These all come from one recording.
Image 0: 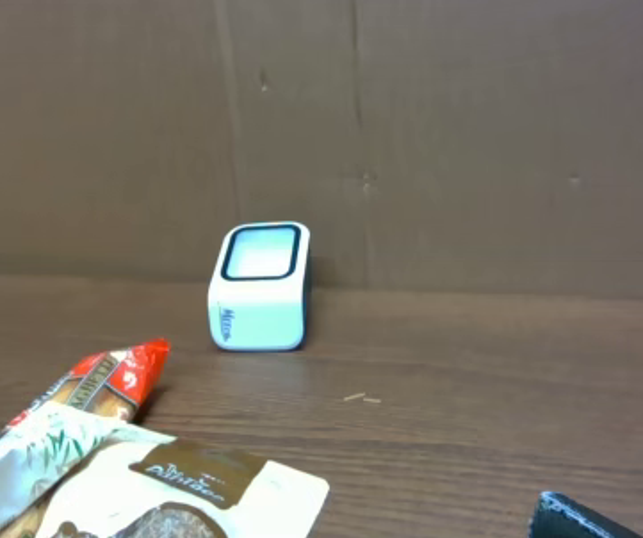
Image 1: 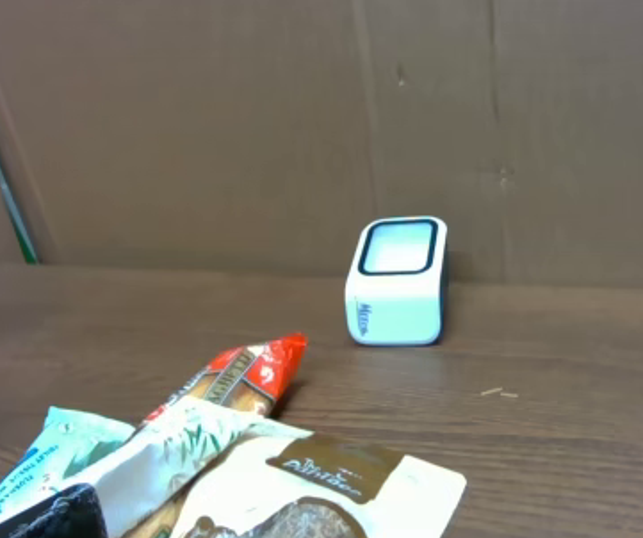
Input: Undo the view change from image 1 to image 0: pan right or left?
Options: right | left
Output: left
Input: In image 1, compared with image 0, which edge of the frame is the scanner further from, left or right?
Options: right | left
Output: left
